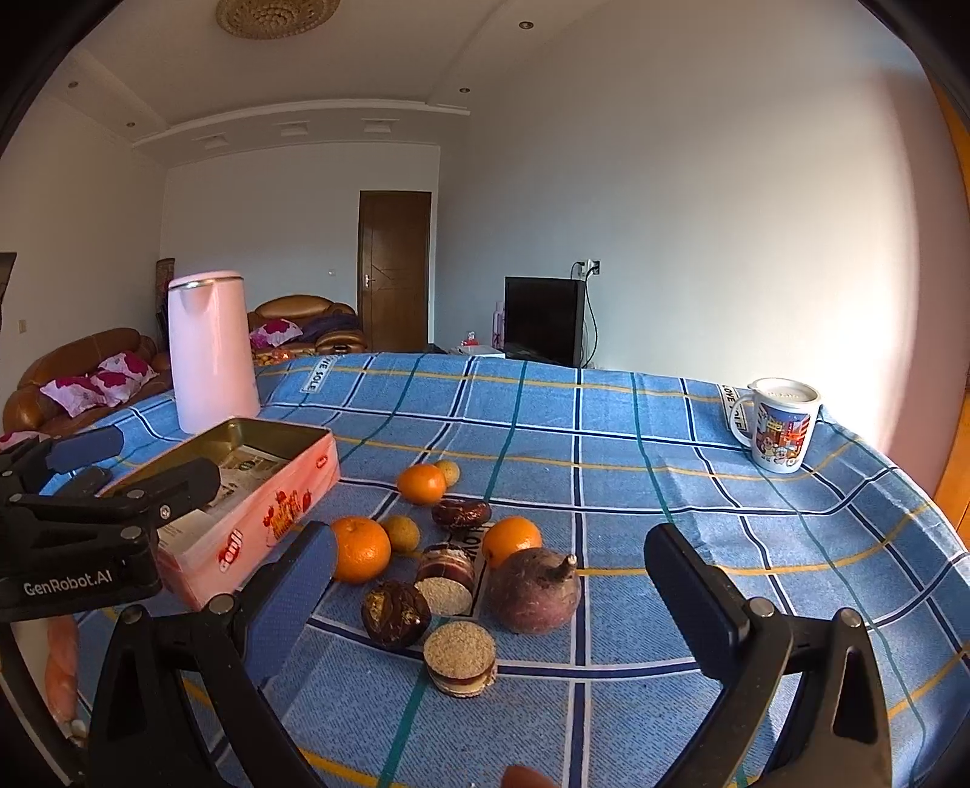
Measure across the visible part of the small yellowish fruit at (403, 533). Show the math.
Actual span ≈ 2.7 cm
Endpoints: (395, 514), (410, 551)
Apparent span = √((410 − 395)² + (551 − 514)²) = 40 px
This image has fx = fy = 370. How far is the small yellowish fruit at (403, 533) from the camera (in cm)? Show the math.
Distance = focal length × actual span / apparent span = 370 × 2.7 / 40 = 25.0 cm
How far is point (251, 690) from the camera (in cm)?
4.0
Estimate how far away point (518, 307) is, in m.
2.139
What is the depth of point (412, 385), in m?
0.508
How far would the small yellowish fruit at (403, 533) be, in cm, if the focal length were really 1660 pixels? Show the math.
Distance = focal length × actual span / apparent span = 1660 × 2.7 / 40 = 112.0 cm
